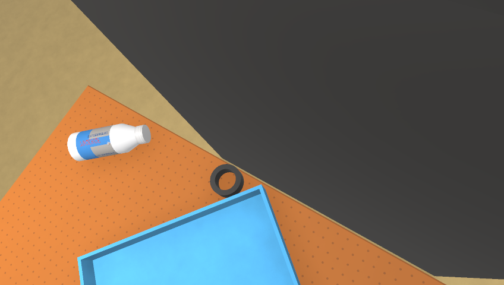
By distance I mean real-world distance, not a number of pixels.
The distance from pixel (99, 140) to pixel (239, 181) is 23.5 cm.
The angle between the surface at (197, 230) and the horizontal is 0°.
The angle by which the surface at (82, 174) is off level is 0°.
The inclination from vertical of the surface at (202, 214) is 4°.
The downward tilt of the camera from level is 66°.
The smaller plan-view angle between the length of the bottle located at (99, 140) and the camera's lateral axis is 6°.
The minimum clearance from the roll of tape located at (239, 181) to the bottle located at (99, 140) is 12.4 cm.
